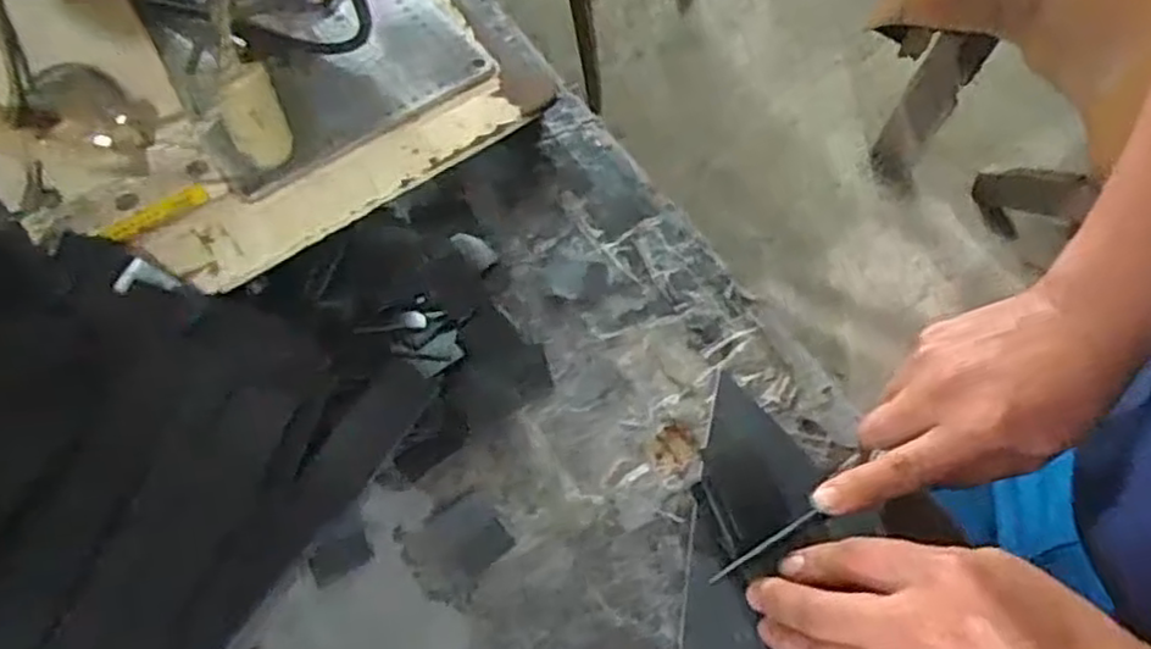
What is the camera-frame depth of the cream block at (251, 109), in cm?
43.9
